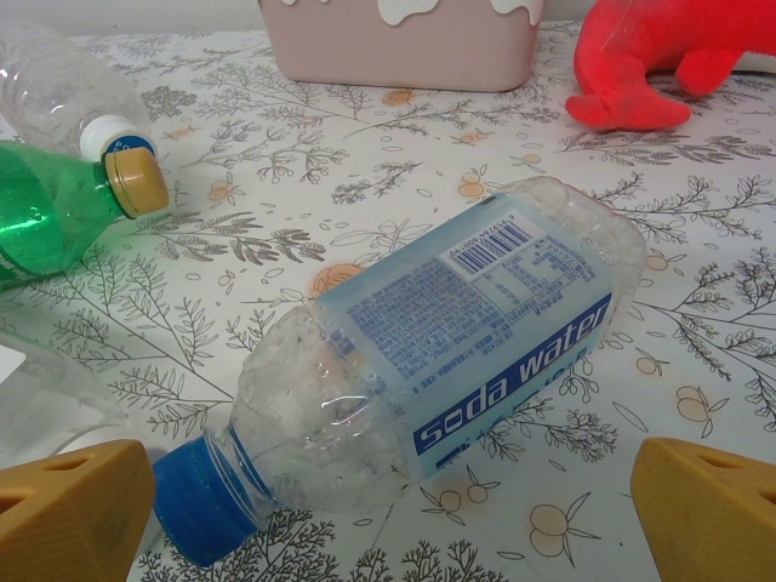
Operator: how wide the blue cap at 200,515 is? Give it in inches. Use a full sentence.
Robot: The physical width of the blue cap at 200,515 comes out to 0.7 in.
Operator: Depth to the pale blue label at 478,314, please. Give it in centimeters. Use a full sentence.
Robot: The pale blue label at 478,314 has a depth from the camera of 13.5 cm.
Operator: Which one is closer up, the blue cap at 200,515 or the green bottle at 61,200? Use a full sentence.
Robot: Weighing the blue cap at 200,515 against the green bottle at 61,200 for camera distance, the nearer is the blue cap.
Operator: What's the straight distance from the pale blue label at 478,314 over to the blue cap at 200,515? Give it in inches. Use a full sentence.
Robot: The segment joining the pale blue label at 478,314 and the blue cap at 200,515 has a length of 3.5 in.
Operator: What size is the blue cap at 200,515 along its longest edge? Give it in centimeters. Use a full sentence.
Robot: A ruler laid along the blue cap at 200,515 would read about 3.0 cm.
